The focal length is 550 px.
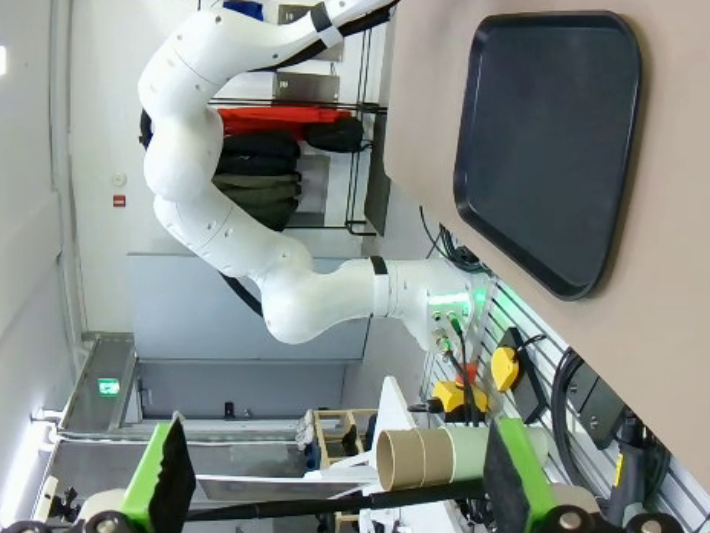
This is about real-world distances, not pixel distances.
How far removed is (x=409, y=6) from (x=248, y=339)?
175.35 inches

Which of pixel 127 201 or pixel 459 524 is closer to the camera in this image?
pixel 459 524

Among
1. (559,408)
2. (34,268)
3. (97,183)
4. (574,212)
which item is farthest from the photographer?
(97,183)

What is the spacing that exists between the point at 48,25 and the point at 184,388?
364.1 cm

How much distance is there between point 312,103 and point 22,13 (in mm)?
2299

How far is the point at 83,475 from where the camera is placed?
137.60 inches

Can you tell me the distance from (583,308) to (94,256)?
185.14 inches

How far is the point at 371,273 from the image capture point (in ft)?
3.27

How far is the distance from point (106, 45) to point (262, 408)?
374.1 cm

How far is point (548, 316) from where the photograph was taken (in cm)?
53.7

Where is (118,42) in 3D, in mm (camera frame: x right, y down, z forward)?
(-1799, -1746, 3760)

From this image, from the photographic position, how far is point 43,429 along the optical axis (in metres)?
3.79

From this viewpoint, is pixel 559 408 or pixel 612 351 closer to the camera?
pixel 612 351

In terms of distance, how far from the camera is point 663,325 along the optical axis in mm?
373

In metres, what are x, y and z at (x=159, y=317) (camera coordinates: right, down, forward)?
(-1.799, 0.470, 4.879)

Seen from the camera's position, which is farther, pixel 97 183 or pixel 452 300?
pixel 97 183

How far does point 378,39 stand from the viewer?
412.2 centimetres

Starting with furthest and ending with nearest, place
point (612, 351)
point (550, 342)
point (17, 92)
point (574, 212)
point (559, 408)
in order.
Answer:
point (17, 92), point (550, 342), point (559, 408), point (574, 212), point (612, 351)

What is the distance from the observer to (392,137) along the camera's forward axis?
3.567 ft

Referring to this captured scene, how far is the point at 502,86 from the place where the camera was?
629 millimetres

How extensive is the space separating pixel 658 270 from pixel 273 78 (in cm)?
412.5

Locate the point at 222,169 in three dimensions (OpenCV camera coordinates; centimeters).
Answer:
(-100.3, -74.5, 409.2)

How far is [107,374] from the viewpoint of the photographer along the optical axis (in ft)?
16.18
